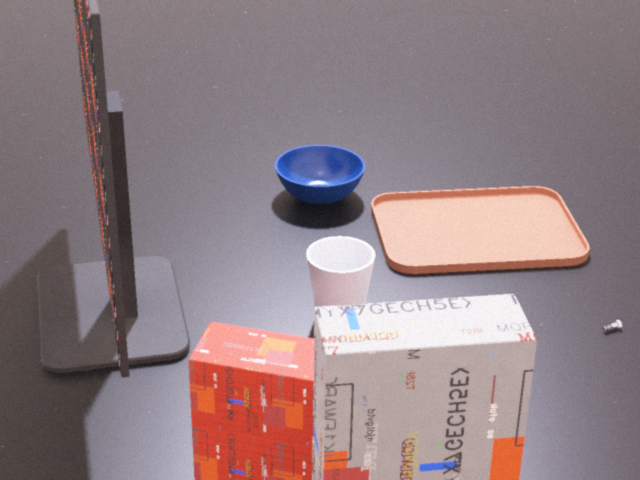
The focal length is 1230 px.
| nearer the camera, the bowl seen at (319, 172) or the monitor seen at (84, 285) | monitor |
| nearer of pixel (294, 470) and the cup seen at (340, 282) | pixel (294, 470) |
| the tray seen at (477, 230) ↔ the cup seen at (340, 282) distance (feet) | 1.1 |
